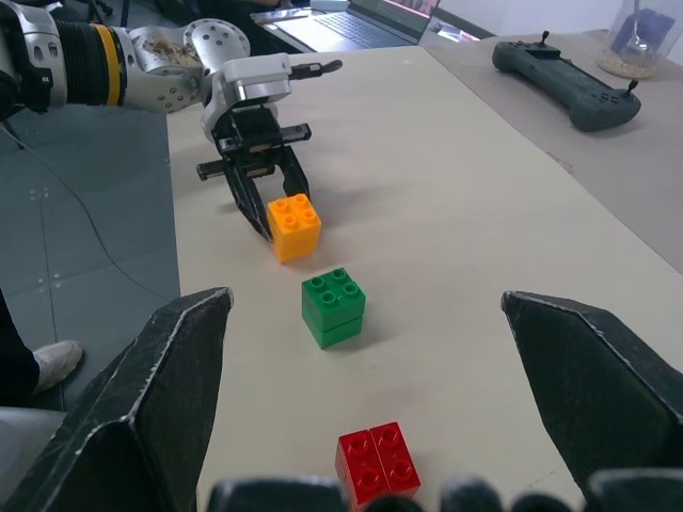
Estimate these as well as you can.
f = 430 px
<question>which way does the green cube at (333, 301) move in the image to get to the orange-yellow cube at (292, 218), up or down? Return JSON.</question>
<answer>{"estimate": "up"}</answer>
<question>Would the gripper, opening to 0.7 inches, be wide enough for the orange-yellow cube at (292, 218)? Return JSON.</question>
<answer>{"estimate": false}</answer>
